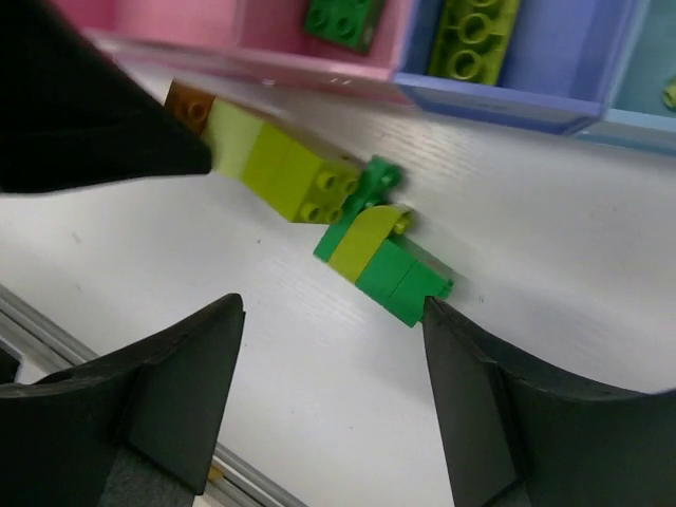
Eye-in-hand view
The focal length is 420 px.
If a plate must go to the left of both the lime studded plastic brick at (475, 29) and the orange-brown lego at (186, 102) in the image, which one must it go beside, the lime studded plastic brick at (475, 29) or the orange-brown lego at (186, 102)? the orange-brown lego
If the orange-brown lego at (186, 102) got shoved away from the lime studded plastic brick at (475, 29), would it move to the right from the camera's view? no
